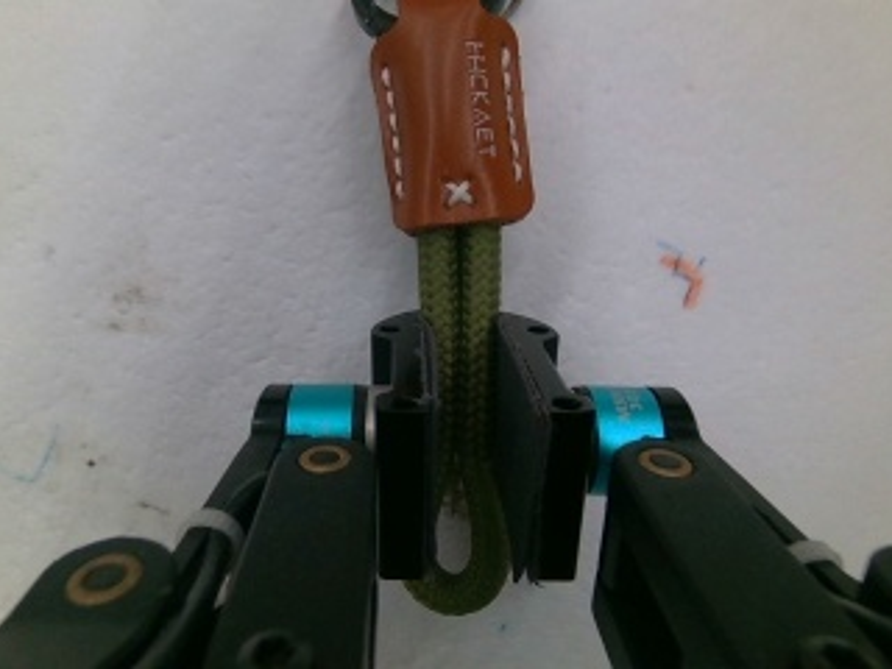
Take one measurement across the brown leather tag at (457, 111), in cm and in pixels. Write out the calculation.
Real size ≈ 2.0 cm
Edges: (382, 119), (523, 105)
Apparent size = √((523 - 382)² + (119 - 105)²) = 142 px
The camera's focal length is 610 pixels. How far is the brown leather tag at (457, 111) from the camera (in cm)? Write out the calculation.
Distance = focal length × real size / apparent size = 610 × 2.0 / 142 = 8.6 cm
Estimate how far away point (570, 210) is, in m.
0.115
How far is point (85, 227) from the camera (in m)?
0.119
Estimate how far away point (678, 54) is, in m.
0.112
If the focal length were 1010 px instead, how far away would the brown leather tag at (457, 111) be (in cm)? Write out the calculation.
Distance = focal length × real size / apparent size = 1010 × 2.0 / 142 = 14.2 cm
